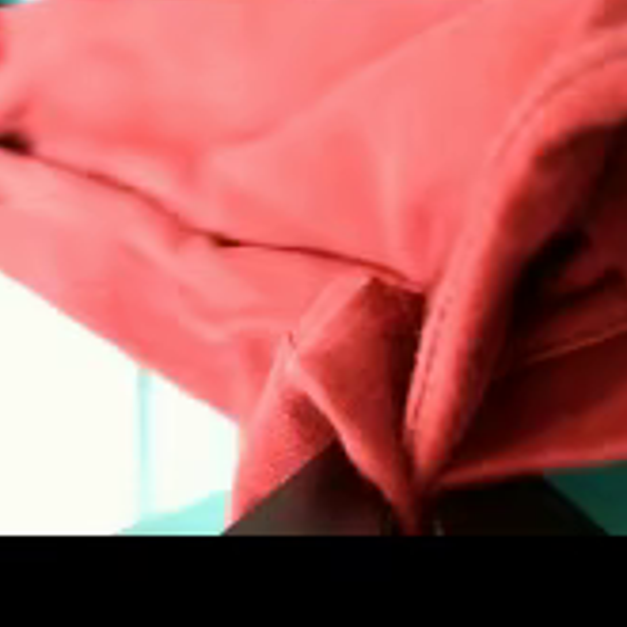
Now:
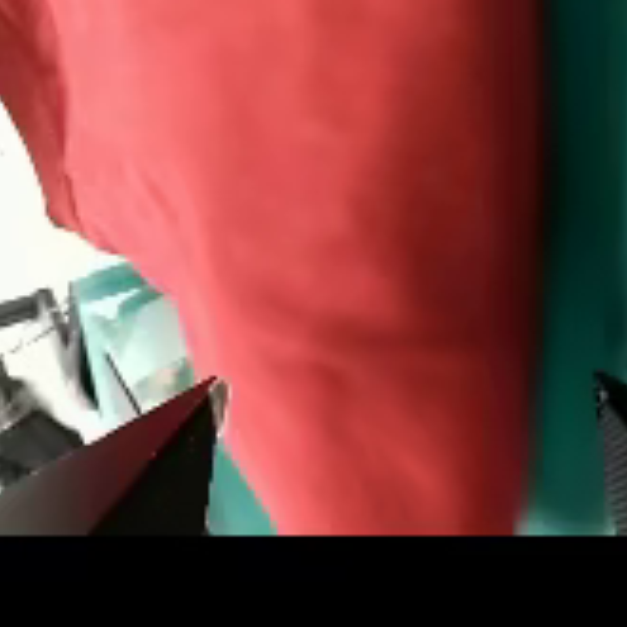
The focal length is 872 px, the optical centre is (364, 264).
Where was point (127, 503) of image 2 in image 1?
on the gripper
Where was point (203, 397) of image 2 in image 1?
on the gripper
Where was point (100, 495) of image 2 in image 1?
on the gripper
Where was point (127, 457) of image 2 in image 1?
on the gripper
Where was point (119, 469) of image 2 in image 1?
on the gripper
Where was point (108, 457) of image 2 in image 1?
on the gripper
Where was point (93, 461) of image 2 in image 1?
on the gripper
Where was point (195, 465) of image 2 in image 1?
on the gripper
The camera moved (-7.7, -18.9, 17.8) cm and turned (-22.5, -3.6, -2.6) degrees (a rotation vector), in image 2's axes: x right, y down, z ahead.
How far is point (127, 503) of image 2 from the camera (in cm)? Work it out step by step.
Same point in image 1: it moves with the camera, so can't triangulate
Depth ≈ 11.7 cm
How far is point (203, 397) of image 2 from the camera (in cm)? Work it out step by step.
Same point in image 1: it moves with the camera, so can't triangulate
Depth ≈ 15.5 cm
